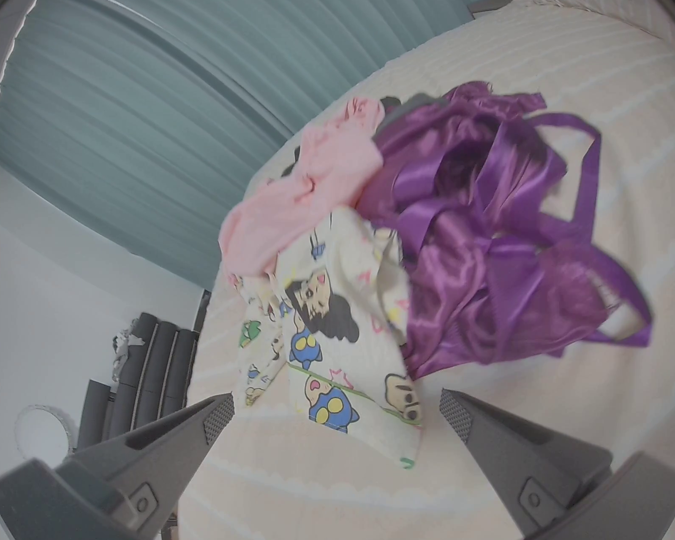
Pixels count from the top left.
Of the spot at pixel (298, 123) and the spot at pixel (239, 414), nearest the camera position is the spot at pixel (239, 414).
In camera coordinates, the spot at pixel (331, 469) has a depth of 0.137 m.
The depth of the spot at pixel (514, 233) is 0.123 m.
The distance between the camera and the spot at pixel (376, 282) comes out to 0.129 m.
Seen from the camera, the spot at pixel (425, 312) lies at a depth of 0.133 m.
